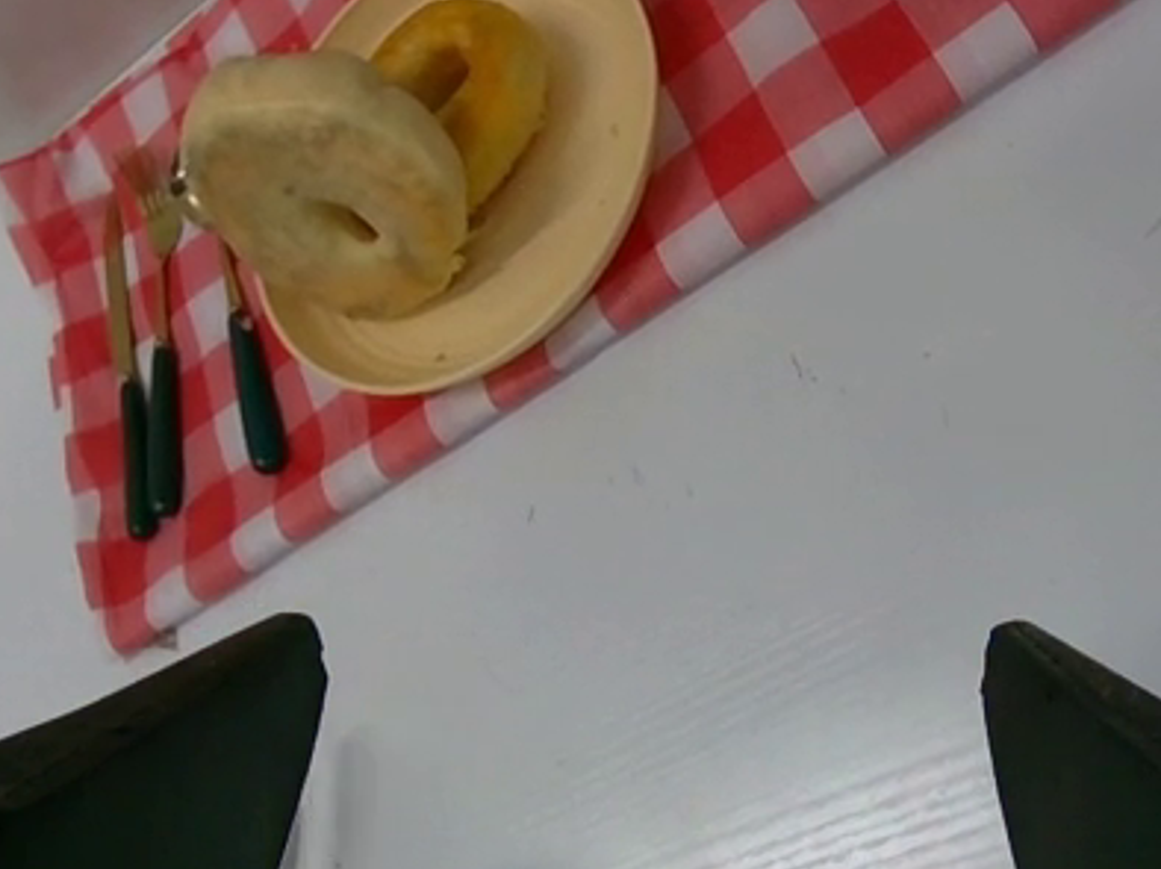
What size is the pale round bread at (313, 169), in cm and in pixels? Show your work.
True size ≈ 10.7 cm
Opposite edges: (204, 85), (452, 275)
Size in pixels = √((452 - 204)² + (275 - 85)²) = 312 px
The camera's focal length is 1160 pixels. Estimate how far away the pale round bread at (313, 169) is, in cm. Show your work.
Depth = focal length × true size / size in pixels = 1160 × 10.7 / 312 = 39.8 cm
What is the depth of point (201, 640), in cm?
50.5
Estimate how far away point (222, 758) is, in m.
0.121
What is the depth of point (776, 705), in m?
0.379
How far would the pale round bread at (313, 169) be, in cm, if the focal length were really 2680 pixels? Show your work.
Depth = focal length × true size / size in pixels = 2680 × 10.7 / 312 = 91.9 cm
